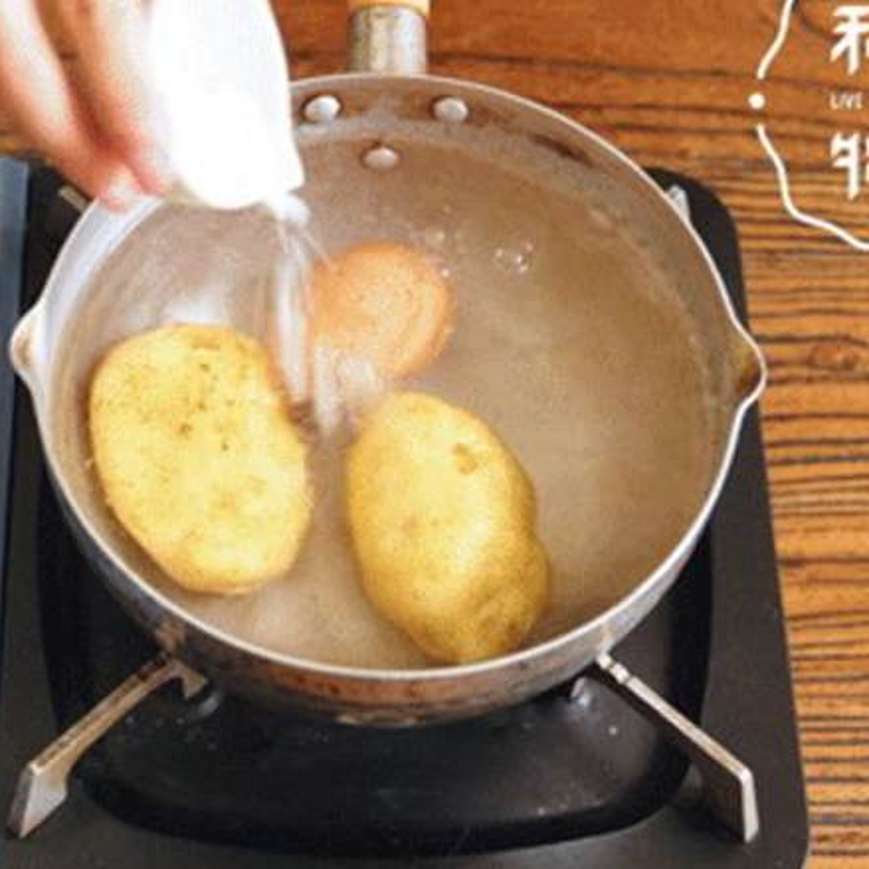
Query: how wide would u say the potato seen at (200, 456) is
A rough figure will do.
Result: Roughly 6cm.
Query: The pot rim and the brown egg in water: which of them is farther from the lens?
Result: My answer is the brown egg in water.
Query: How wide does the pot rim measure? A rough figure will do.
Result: Just about 20cm.
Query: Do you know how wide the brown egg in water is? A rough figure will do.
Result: Close to 5cm.
